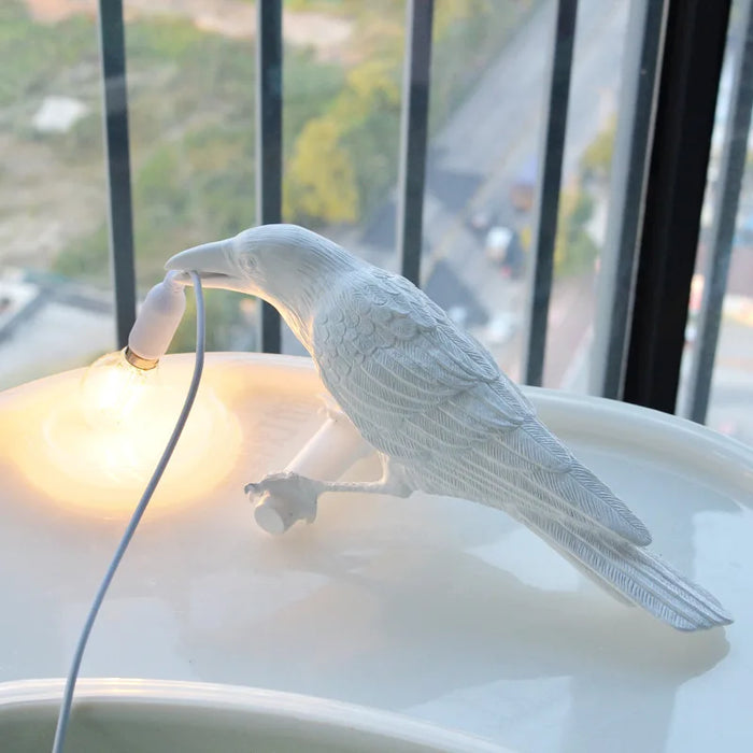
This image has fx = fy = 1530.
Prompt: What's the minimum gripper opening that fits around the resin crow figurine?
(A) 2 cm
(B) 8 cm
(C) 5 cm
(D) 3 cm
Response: B

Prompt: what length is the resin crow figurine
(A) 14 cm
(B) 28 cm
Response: B

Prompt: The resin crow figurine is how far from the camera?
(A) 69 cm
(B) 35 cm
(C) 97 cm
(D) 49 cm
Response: A

